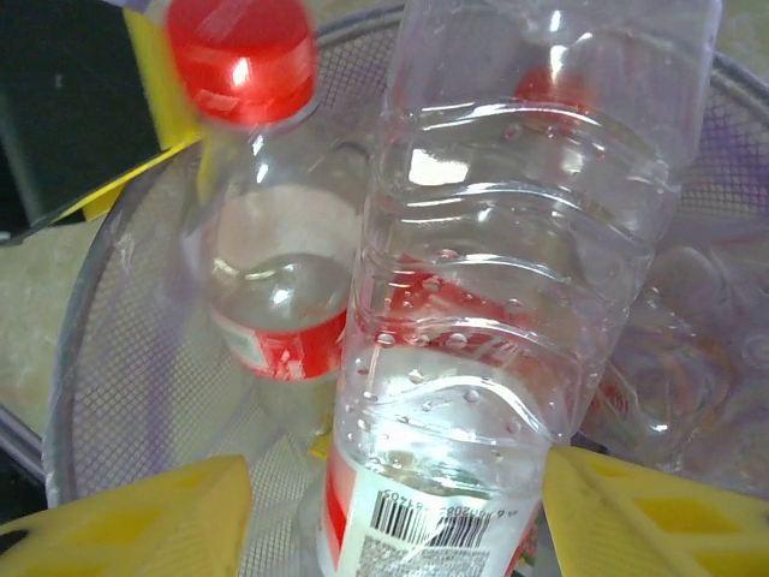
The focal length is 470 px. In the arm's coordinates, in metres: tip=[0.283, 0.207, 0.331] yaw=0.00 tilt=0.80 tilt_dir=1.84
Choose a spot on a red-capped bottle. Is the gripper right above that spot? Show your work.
Red-capped bottle: pixel (270, 277)
Going straight down, the gripper lands at: (414, 469)
Gap right in the picture ≈ -0.048 m
Gap up in the picture ≈ 0.058 m
Picture right, in the arm's axes = (cos(yaw), sin(yaw)) = (cos(0.00), sin(0.00)) = (1.000, 0.000)
Picture up, in the arm's axes = (-sin(yaw), cos(yaw)) = (0.000, 1.000)
Move = gap right * picture right + gap up * picture up = -0.048 * (1.000, 0.000) + 0.058 * (0.000, 1.000) = (-0.048, 0.058) m
New position = tip + move = (0.283, 0.207) + (-0.048, 0.058) = (0.235, 0.265) m
Distance to move = sqrt((-0.048)^2 + 0.058^2) = 0.075 m
Lined up (within 0.02 m)? 0.075 >= 0.02, so no
